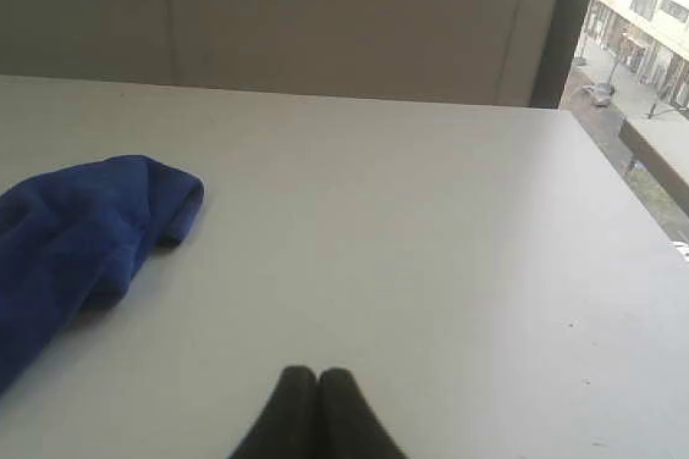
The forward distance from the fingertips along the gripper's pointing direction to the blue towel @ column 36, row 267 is 20.8cm.
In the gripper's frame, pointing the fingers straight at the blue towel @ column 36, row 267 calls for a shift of 14.9cm to the left and 5.2cm down.
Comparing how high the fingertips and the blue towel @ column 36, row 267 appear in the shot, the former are lower.
